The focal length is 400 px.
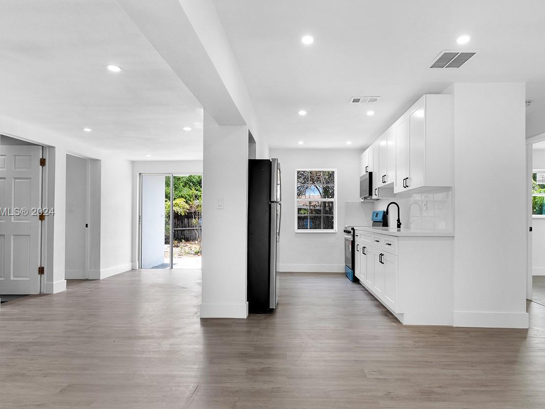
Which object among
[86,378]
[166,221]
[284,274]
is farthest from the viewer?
[166,221]

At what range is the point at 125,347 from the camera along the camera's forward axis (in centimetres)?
336

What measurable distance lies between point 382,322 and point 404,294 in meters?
0.38

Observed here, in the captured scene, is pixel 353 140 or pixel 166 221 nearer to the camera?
pixel 353 140

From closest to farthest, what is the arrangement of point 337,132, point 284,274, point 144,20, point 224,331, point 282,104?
point 144,20 → point 224,331 → point 282,104 → point 337,132 → point 284,274

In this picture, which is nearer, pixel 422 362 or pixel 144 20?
pixel 144 20

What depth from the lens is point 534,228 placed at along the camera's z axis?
7775mm

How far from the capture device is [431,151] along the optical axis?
400cm

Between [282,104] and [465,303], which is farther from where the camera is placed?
[282,104]

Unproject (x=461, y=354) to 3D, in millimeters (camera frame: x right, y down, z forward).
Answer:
(1485, 1176, 3061)

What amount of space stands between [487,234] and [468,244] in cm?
20

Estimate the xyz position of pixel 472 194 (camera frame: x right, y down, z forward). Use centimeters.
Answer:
(195, -9, 382)

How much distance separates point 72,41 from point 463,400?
11.5 feet

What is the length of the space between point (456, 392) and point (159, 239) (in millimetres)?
8348

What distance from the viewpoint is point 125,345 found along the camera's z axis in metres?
3.43

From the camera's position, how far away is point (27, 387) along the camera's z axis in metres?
2.57

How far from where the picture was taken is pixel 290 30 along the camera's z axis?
2891 mm

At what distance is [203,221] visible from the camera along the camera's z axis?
14.8 feet

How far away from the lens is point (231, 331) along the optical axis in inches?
149

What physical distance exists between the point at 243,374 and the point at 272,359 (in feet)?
1.13

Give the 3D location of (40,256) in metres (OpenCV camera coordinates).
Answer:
(-3.43, 0.77, 6.10)

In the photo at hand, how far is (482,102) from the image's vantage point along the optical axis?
12.6 ft

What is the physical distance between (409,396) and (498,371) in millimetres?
829
